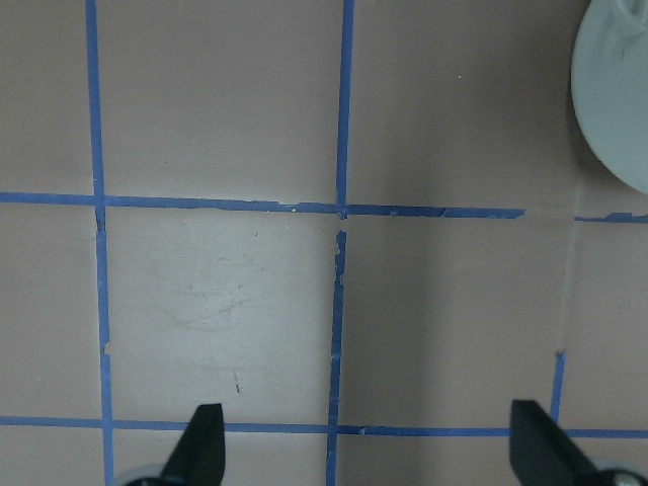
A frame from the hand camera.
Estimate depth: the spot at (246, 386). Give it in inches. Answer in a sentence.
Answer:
The range from the camera to the spot at (246, 386) is 19.4in.
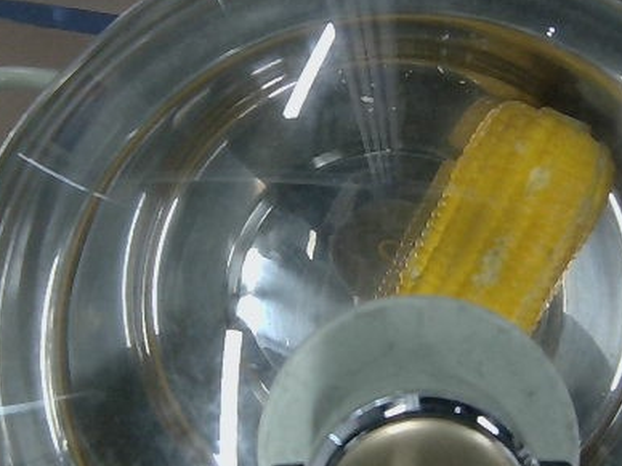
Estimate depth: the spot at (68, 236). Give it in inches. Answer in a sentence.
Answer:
The range from the camera to the spot at (68, 236) is 8.6in.
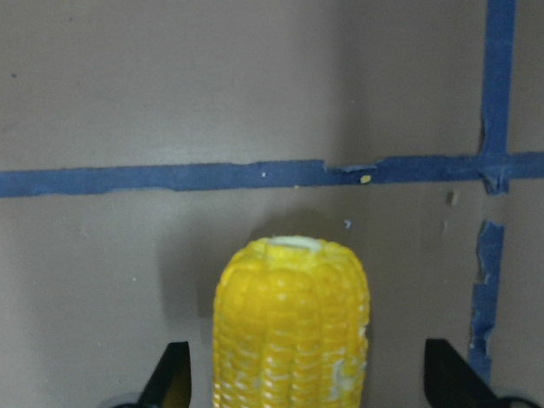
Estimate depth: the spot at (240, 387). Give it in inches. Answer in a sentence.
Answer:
The range from the camera to the spot at (240, 387) is 5.0in.
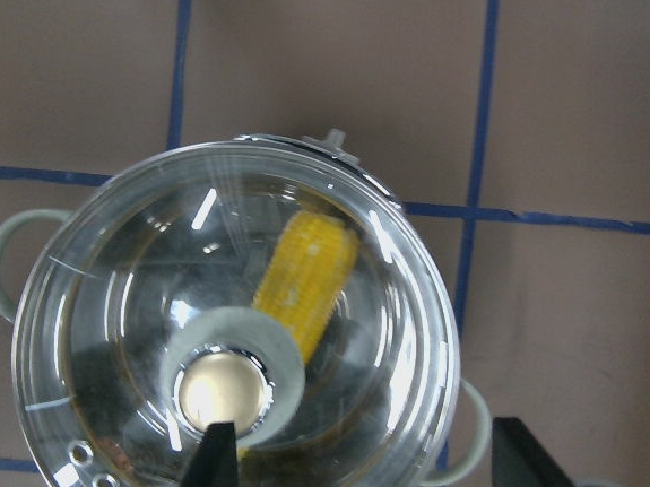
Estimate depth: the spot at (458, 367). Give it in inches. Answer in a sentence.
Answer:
The range from the camera to the spot at (458, 367) is 11.4in.
